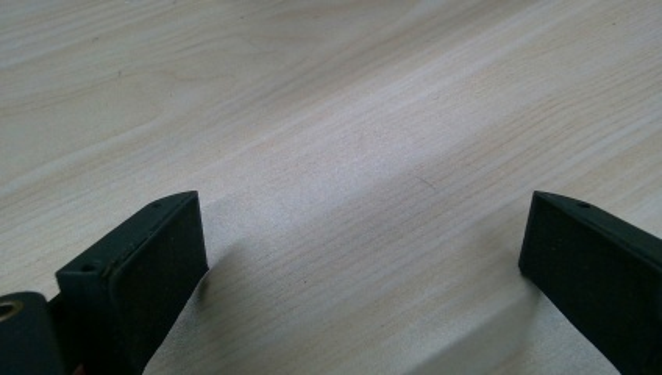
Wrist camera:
Does the wooden table near x=328, y=117 lie beyond 6 cm of the camera? Answer in JSON. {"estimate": true}
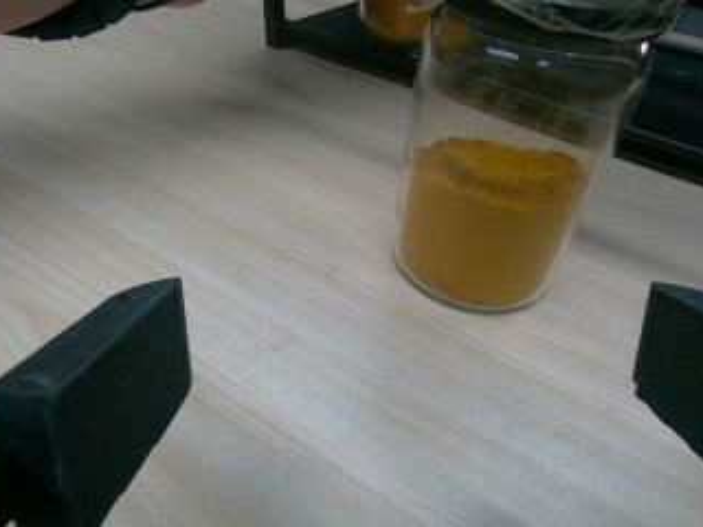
Does the surface at x=75, y=189 lie beyond 9.4 cm of the camera? Answer in JSON. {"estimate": true}
